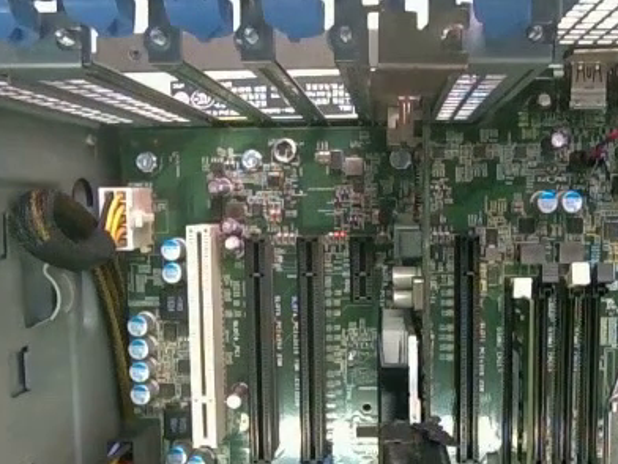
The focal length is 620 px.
1. What is the distance between the camera and the motherboard @ (511, 223)?
237 millimetres
2. What's the distance to the point at (298, 232) from the camera position?
249 millimetres
3. What depth would a depth sensor at the camera report for the point at (598, 294)?
222 millimetres
4. How far is the point at (328, 428) from me, looking through this camera?
250 millimetres
5. For this photo, is the point at (257, 343) or the point at (317, 70) closer to the camera?
the point at (317, 70)
6. Distance of the point at (215, 460) from the lens?
255 millimetres
7. From the camera, how far is the point at (320, 403)?
250 millimetres
